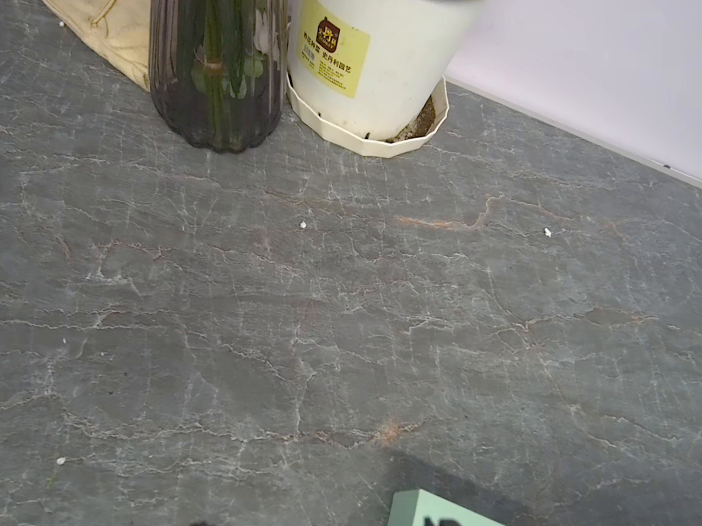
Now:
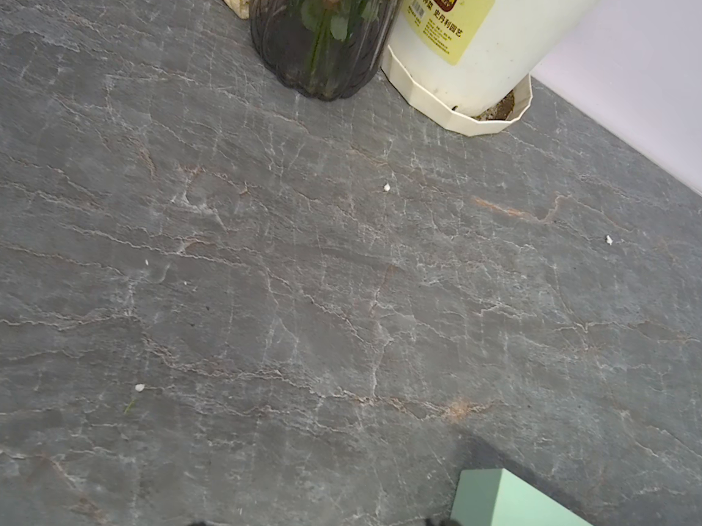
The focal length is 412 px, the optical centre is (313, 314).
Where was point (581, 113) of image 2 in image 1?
[511, 110]
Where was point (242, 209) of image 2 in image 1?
[156, 273]
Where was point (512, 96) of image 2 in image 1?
[431, 109]
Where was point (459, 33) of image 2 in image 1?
[348, 70]
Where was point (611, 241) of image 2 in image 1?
[550, 232]
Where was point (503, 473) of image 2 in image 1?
[420, 494]
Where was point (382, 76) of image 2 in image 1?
[294, 117]
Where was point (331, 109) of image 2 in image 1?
[243, 159]
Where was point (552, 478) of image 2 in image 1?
[495, 486]
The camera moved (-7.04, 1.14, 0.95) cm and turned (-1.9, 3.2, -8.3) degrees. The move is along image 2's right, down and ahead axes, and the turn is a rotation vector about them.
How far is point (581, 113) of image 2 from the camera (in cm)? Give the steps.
Same point in image 1: (511, 110)
Lens distortion: small, but non-square pixels can throw off triangulation
Depth ≈ 44.4 cm
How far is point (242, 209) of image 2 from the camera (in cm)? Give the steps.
Same point in image 1: (156, 273)
Lens distortion: small, but non-square pixels can throw off triangulation
Depth ≈ 26.1 cm
